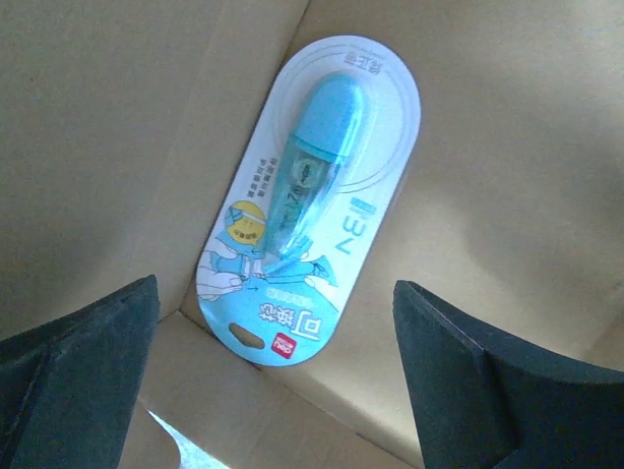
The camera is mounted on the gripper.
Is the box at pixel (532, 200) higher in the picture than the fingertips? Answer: yes
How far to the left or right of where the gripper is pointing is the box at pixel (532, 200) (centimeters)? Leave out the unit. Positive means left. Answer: -10.6
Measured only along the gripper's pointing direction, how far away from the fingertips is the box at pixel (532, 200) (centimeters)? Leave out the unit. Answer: 4.8
